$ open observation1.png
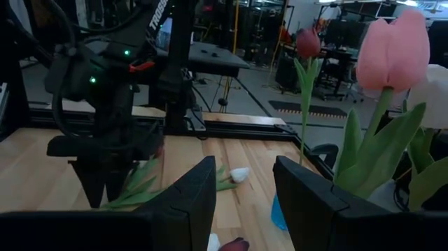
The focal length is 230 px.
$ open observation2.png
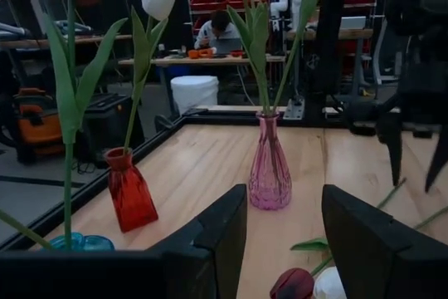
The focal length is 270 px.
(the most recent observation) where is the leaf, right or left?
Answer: left
